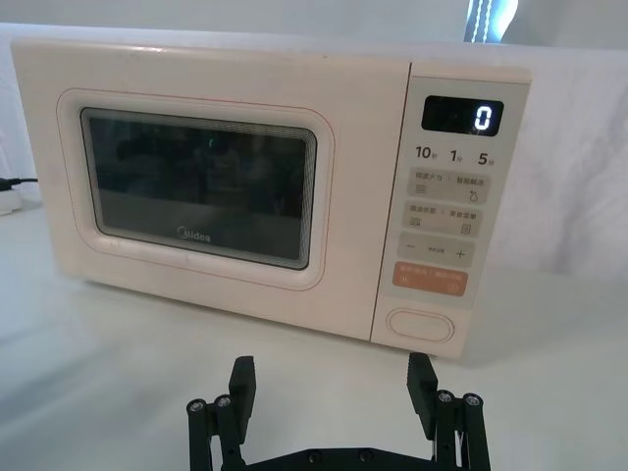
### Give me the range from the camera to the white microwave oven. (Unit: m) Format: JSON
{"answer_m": 0.311}

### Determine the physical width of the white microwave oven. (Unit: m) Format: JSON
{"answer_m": 0.236}

